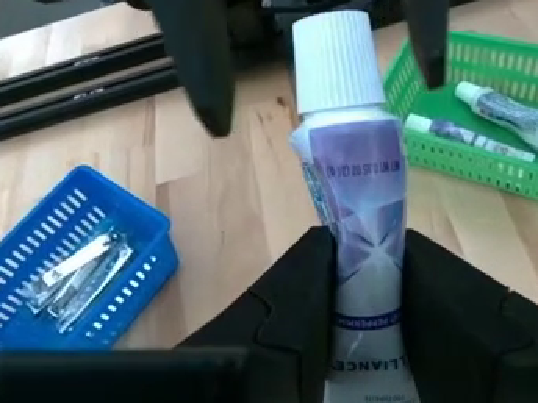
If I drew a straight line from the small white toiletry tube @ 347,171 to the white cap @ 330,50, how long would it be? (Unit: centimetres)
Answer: roughly 2.2 centimeters
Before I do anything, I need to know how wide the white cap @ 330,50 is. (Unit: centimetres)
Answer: roughly 1.5 centimeters
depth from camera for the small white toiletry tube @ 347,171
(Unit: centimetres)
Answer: roughly 8.8 centimeters
